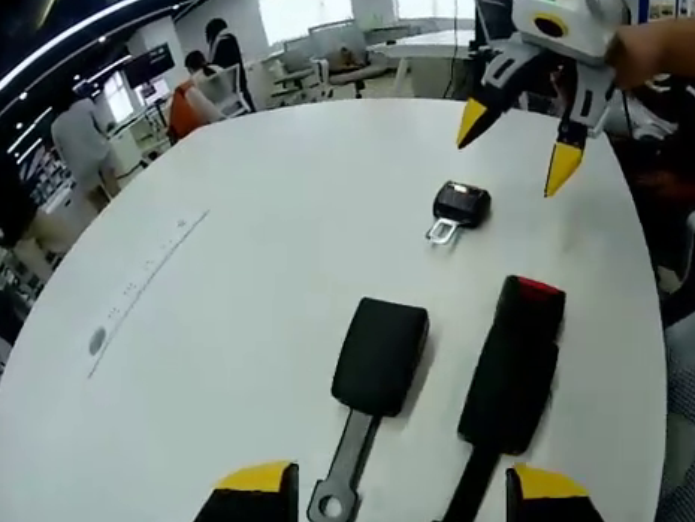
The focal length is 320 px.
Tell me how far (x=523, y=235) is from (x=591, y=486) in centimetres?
23.0

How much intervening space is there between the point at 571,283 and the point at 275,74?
4228 millimetres

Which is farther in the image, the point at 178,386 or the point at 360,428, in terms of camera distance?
the point at 178,386

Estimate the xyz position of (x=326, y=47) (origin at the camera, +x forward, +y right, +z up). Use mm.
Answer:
(2891, -320, 2355)

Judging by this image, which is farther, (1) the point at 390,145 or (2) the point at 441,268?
(1) the point at 390,145

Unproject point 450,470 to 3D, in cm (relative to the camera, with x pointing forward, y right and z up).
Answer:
(15.1, 5.9, -12.4)

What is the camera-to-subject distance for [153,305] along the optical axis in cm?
31.5

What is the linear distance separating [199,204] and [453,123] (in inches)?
17.00

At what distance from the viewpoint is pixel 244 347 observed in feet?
0.81

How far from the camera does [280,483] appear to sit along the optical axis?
3.01 inches

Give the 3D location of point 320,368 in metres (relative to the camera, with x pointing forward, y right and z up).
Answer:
(0.220, -0.021, -0.077)

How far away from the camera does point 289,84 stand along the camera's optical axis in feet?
11.54

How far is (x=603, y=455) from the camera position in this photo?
0.405 feet

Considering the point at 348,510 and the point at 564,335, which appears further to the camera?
the point at 564,335

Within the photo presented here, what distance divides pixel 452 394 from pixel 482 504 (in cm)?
7.7

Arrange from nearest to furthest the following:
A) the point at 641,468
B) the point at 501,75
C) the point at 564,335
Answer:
the point at 641,468
the point at 564,335
the point at 501,75

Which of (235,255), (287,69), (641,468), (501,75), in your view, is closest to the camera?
(641,468)

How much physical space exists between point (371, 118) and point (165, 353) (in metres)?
0.51

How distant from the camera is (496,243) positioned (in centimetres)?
27.0

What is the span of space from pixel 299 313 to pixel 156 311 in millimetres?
183

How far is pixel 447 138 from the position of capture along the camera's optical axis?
0.44m

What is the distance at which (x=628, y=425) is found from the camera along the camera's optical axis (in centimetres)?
12.9

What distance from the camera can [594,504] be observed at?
10.3 cm
